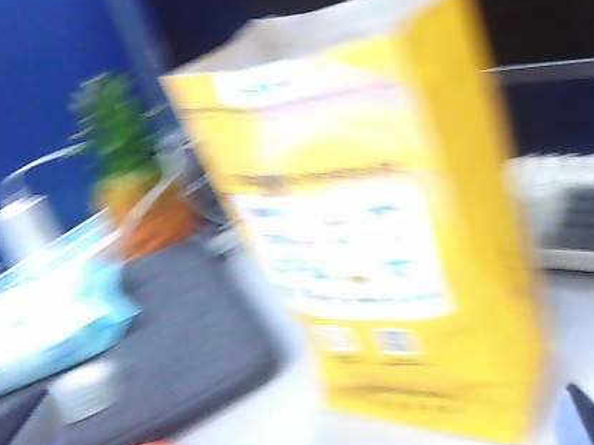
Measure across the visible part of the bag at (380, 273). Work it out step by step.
True span ~ 28.4 cm
Edge pixels: (312, 14), (421, 424)
Apparent span = sqrt((421 - 312)**2 + (424 - 14)**2) = 424 px
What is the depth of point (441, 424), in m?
0.435
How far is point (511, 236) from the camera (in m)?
0.404
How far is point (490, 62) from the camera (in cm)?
54.6
